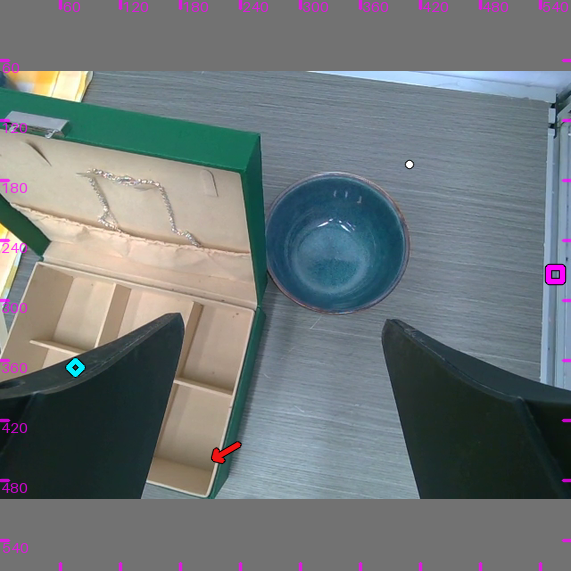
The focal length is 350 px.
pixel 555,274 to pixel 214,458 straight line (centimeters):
41
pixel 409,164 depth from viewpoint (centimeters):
41
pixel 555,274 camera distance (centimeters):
38
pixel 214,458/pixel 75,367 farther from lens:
pixel 214,458
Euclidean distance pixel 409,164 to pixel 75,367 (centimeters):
42
